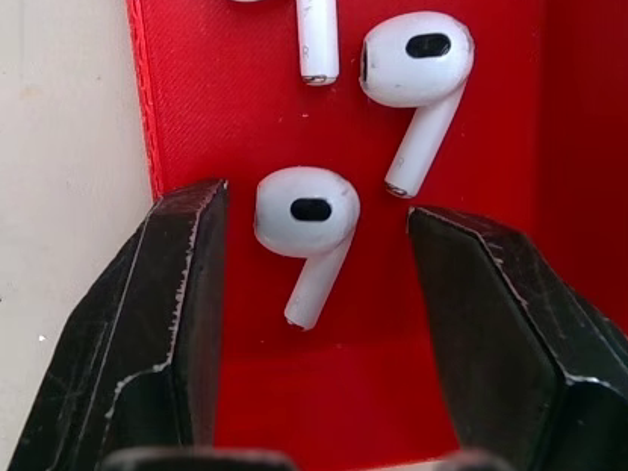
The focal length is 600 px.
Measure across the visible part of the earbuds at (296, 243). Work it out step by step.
Real span ≈ 1.7 cm
Opposite edges: (255, 230), (345, 258)
Span in pixels = √((345 - 255)² + (258 - 230)²) = 94 px
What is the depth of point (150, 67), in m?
0.098
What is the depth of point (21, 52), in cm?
9.7
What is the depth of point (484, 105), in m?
0.105
